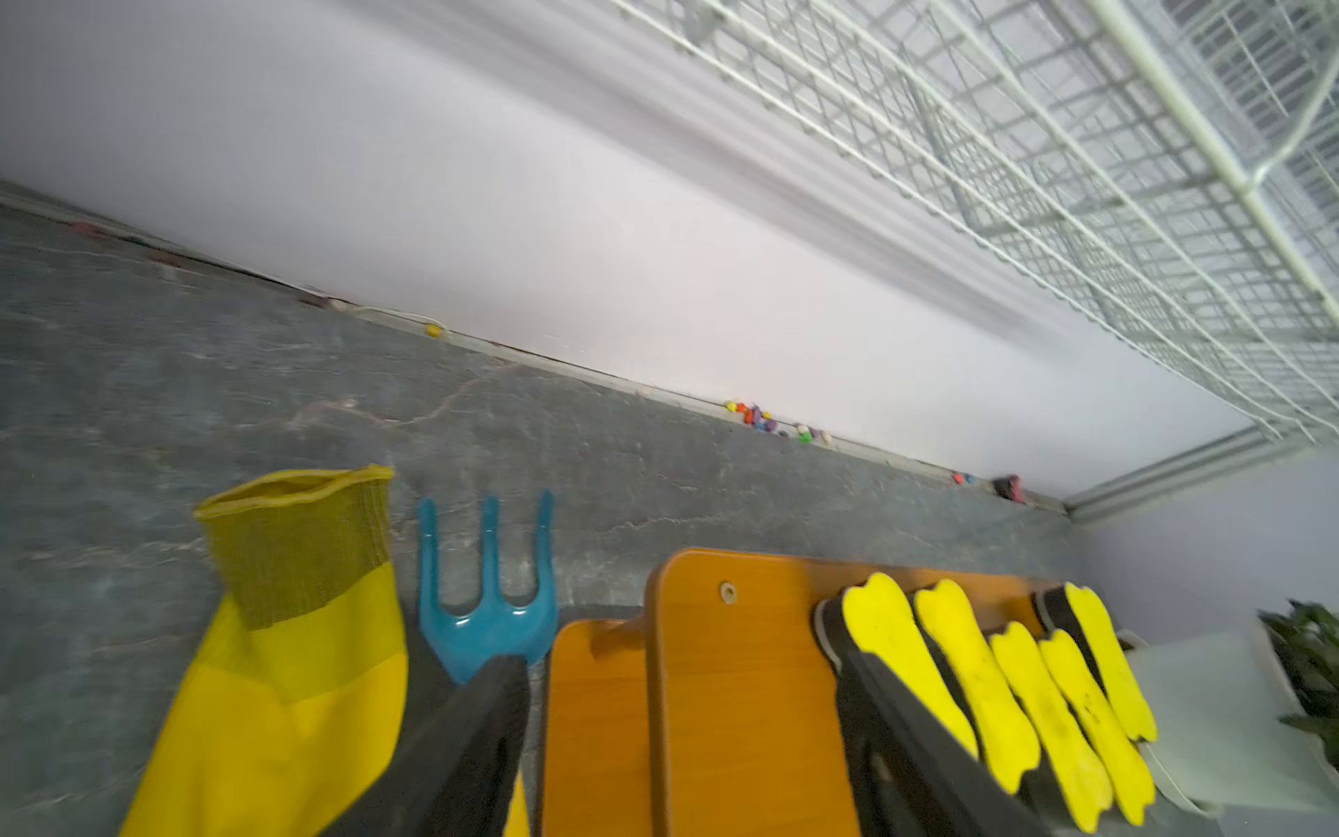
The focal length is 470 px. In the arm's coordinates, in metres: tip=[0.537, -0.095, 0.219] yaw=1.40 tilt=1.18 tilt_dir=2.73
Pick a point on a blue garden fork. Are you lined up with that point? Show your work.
Blue garden fork: at (499, 629)
Spot straight below the gripper: (480, 746)
Error right in the image ≈ -0.003 m
Error up in the image ≈ 0.050 m
Image right, in the arm's axes = (cos(yaw), sin(yaw)) = (cos(1.40), sin(1.40)) = (0.170, 0.985)
Image up, in the arm's axes = (-sin(yaw), cos(yaw)) = (-0.985, 0.170)
Move = error right × image right + error up × image up = -0.003 × (0.170, 0.985) + 0.050 × (-0.985, 0.170) = (-0.050, 0.006) m
New position = tip + move = (0.537, -0.095) + (-0.050, 0.006) = (0.487, -0.089) m
Distance to move = √((-0.050)² + 0.006²) = 0.050 m
Lined up (within 0.02 m)? 0.050 ≥ 0.02, so no
